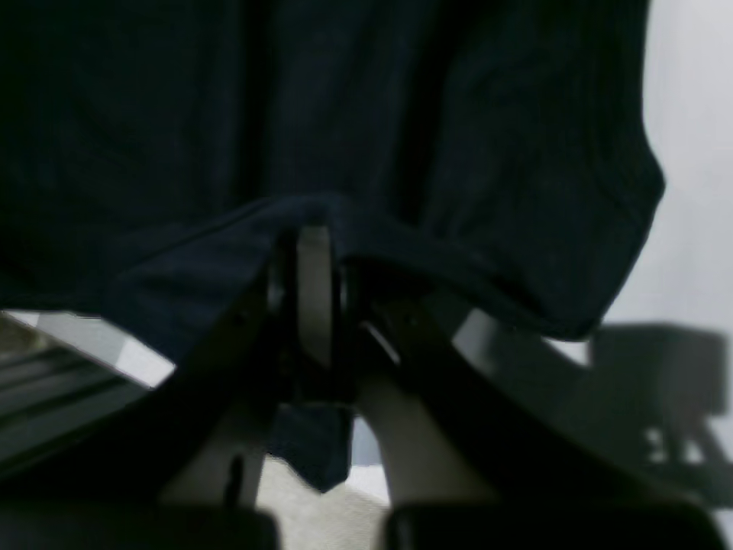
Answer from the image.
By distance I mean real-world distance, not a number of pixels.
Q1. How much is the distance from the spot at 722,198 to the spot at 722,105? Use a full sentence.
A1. Taking depth into account, the spot at 722,198 and the spot at 722,105 are 37 mm apart.

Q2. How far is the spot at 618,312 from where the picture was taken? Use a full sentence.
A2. The z-distance from the camera to the spot at 618,312 is 197 mm.

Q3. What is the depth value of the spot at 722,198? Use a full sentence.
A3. The camera sees the spot at 722,198 at a depth of 185 mm.

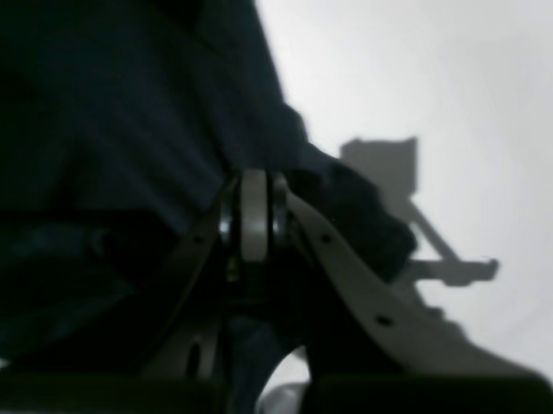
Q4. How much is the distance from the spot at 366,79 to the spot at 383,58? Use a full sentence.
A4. Taking depth into account, the spot at 366,79 and the spot at 383,58 are 12 mm apart.

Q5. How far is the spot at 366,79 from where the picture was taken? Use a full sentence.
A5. The z-distance from the camera to the spot at 366,79 is 171 mm.

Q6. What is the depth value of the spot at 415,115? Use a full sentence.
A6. The camera sees the spot at 415,115 at a depth of 176 mm.

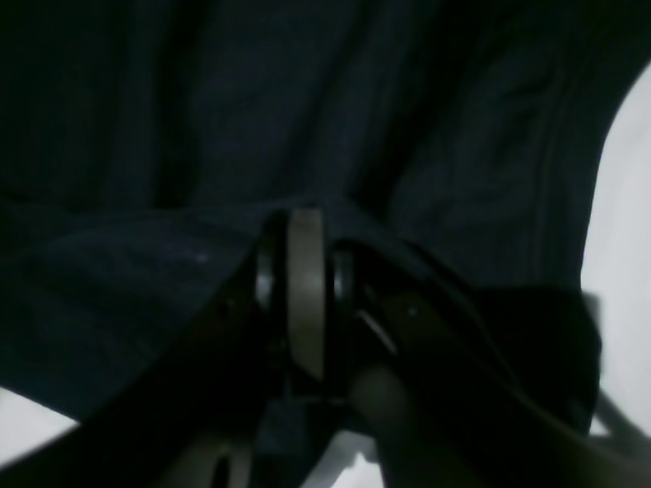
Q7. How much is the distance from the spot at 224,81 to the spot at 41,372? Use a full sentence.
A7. Taking depth into account, the spot at 224,81 and the spot at 41,372 are 170 mm apart.

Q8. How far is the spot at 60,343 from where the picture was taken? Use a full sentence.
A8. The z-distance from the camera to the spot at 60,343 is 219 mm.

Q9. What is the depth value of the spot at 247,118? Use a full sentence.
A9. The camera sees the spot at 247,118 at a depth of 196 mm.

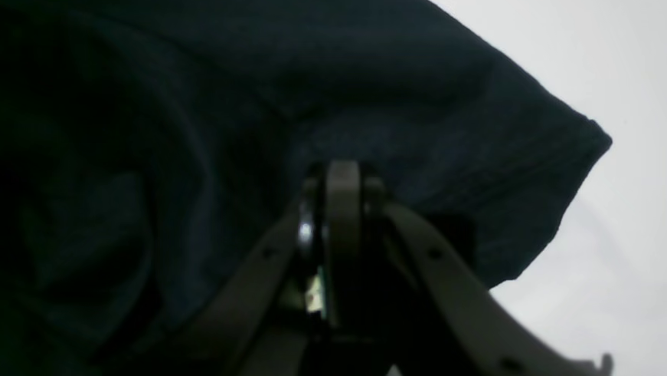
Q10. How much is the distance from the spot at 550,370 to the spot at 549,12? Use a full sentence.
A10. Taking depth into account, the spot at 550,370 and the spot at 549,12 are 163 mm apart.

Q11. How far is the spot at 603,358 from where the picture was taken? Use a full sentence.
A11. The z-distance from the camera to the spot at 603,358 is 184 mm.

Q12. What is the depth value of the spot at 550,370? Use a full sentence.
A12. The camera sees the spot at 550,370 at a depth of 53 mm.

